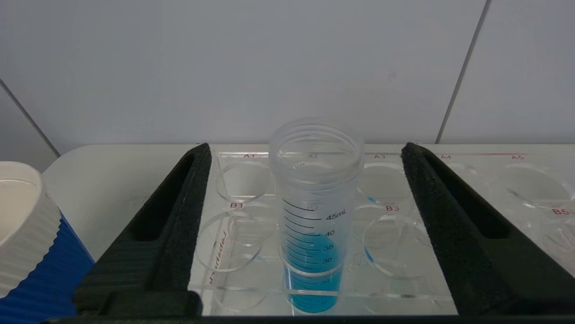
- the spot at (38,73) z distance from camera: 25.8 cm
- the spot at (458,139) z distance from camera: 27.4 cm
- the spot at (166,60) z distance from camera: 24.0 cm
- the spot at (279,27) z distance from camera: 21.3 cm
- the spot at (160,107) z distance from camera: 27.4 cm
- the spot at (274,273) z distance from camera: 19.1 cm
